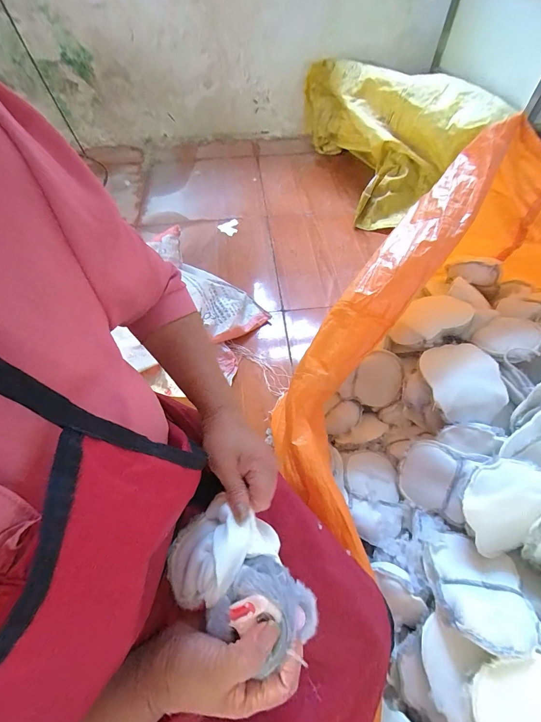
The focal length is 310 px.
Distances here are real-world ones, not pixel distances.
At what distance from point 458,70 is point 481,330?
1630 millimetres

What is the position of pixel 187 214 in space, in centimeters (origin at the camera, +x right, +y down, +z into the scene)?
(-37.9, -66.8, 144.8)

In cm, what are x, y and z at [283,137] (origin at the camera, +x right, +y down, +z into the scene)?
(7.4, -122.5, 174.8)

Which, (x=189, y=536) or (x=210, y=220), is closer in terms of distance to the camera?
(x=189, y=536)

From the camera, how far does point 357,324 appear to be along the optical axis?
586 millimetres

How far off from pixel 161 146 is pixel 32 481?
6.444 ft

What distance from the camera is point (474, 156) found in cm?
60.6

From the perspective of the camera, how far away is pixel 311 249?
1.321 m

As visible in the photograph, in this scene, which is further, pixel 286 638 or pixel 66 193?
pixel 286 638

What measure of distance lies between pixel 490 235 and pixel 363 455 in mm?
619

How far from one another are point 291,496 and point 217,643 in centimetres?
19.9

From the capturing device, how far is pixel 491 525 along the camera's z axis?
0.470 metres

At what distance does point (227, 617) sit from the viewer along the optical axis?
0.254m

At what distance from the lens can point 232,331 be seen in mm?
1012

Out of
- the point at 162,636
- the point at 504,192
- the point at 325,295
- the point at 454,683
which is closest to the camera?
the point at 162,636

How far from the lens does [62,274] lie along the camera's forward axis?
0.650ft

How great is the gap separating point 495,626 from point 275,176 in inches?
66.98

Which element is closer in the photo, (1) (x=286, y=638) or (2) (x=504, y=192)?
(1) (x=286, y=638)

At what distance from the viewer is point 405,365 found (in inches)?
28.17

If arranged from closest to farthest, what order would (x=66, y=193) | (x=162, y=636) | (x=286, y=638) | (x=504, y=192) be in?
1. (x=66, y=193)
2. (x=286, y=638)
3. (x=162, y=636)
4. (x=504, y=192)

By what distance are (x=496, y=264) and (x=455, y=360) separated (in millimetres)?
371

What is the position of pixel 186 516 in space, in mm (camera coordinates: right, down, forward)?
(-88, 165, 319)

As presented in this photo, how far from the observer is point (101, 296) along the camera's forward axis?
0.782 feet
